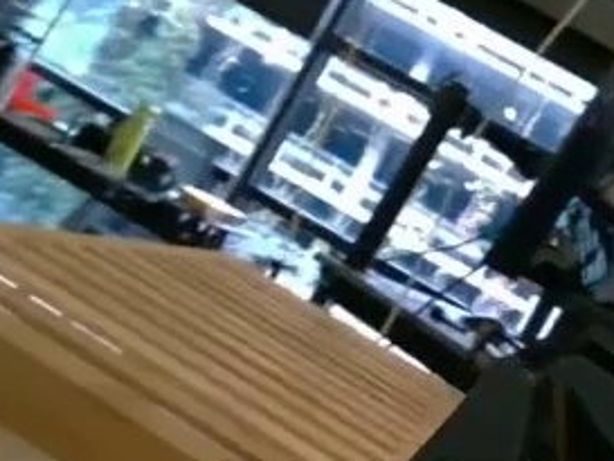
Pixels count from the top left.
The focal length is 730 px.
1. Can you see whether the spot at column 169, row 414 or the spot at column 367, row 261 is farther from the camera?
The spot at column 367, row 261.
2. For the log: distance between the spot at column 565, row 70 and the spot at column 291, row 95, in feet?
4.6 feet.
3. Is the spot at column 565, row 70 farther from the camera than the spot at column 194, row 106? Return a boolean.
False
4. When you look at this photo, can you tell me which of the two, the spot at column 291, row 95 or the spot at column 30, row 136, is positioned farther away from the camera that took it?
The spot at column 291, row 95.
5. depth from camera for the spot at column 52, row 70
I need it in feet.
13.9 feet.
